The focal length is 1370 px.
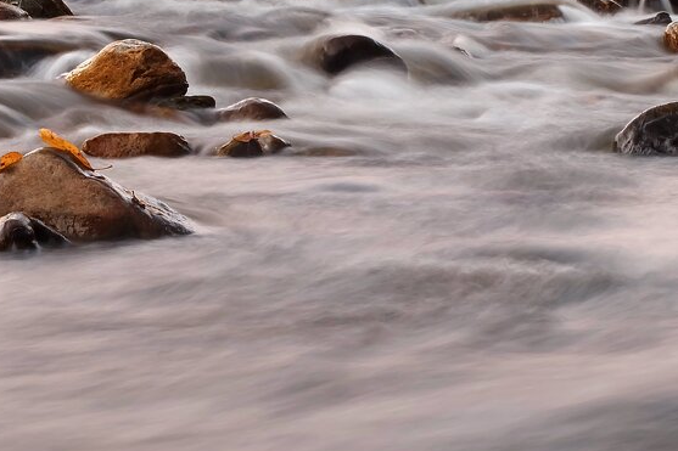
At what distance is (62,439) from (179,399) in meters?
0.31

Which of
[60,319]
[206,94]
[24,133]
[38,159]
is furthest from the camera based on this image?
[206,94]

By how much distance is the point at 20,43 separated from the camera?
7.50 m

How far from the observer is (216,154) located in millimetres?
5486

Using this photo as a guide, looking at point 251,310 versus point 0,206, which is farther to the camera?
point 0,206

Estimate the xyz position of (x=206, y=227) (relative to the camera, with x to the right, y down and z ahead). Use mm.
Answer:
(-414, 7, 4297)

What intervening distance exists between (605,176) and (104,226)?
2048 mm

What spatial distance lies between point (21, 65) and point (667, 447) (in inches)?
228

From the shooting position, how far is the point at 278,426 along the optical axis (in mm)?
2457

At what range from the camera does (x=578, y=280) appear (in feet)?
11.8

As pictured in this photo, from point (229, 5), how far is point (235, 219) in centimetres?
642

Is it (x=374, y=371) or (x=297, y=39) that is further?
(x=297, y=39)

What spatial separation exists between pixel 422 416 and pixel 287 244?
5.81 ft

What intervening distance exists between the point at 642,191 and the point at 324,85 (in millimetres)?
3073

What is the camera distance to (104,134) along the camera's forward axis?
18.4ft

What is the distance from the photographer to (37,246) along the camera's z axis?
12.8 feet

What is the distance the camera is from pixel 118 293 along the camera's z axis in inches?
139

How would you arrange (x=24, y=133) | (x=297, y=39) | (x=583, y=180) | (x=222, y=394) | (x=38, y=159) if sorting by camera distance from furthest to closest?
(x=297, y=39) > (x=24, y=133) > (x=583, y=180) > (x=38, y=159) > (x=222, y=394)

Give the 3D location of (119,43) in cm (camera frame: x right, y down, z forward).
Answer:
(-107, -89, 675)

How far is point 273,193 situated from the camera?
16.1ft

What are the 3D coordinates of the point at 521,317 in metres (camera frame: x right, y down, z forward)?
(0.43, 0.22, 3.24)

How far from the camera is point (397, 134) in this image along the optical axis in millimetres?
6402

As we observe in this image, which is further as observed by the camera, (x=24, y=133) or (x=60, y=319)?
(x=24, y=133)
